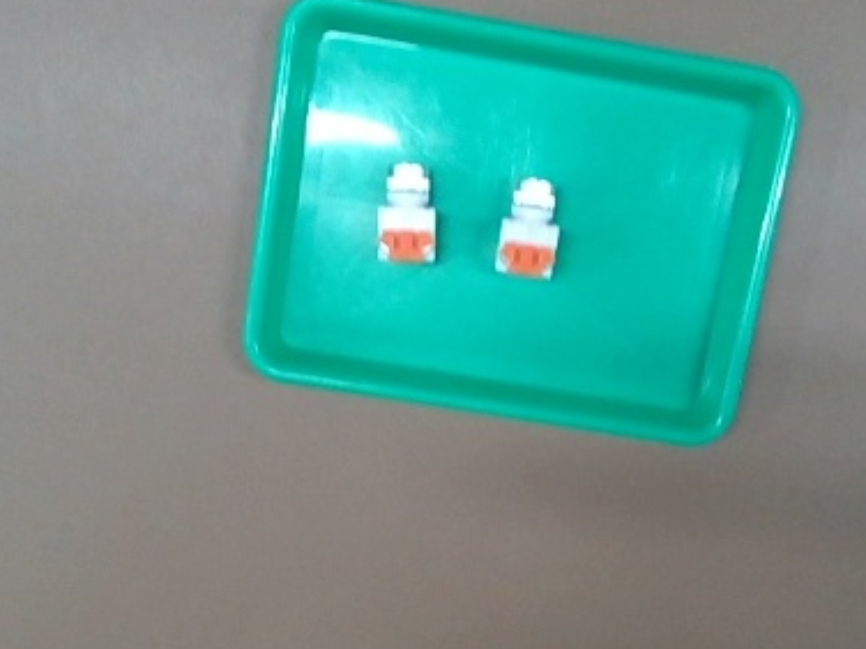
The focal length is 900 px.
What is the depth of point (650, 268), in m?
0.617
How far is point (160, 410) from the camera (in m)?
0.628
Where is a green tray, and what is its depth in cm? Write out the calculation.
Position in the image: (662, 146)
Opposite edges: (265, 179), (764, 265)
Apparent span = √((764 - 265)² + (265 - 179)²) = 506 px
Actual span ≈ 33.5 cm
Distance from the camera = focal length · actual span / apparent span = 900 · 33.5 / 506 = 59.6 cm
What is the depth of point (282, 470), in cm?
63.8
